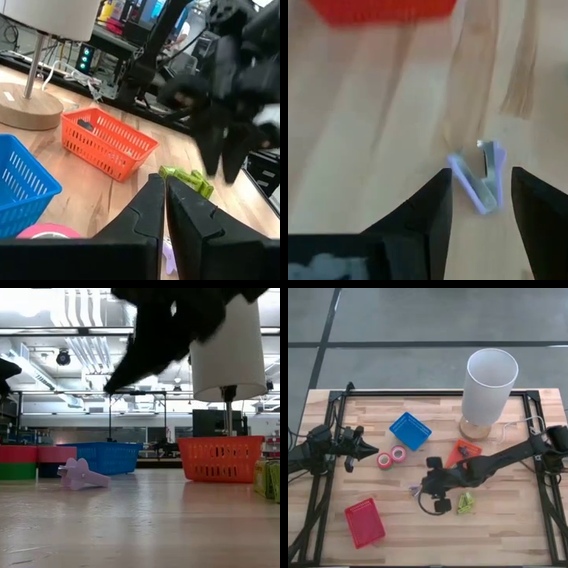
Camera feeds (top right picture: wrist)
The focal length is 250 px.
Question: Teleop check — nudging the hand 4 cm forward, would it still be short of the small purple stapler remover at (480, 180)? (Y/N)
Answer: Y.

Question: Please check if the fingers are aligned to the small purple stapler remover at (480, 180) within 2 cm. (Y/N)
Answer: N.

